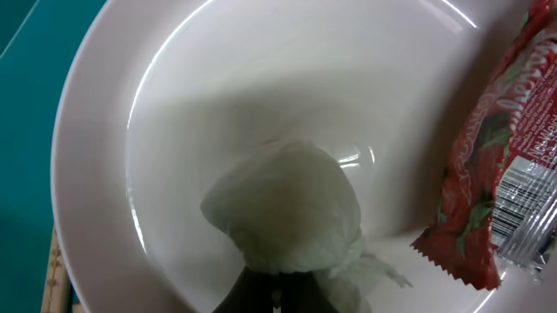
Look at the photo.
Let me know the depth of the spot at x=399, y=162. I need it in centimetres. 10.8 centimetres.
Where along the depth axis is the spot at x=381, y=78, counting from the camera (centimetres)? 10.9 centimetres.
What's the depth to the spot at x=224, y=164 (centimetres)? 10.3 centimetres.
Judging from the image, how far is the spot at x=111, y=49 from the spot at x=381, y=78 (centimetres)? 9.7 centimetres.
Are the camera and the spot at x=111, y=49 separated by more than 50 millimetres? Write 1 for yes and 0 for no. 1
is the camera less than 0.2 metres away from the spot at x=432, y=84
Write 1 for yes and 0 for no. 1
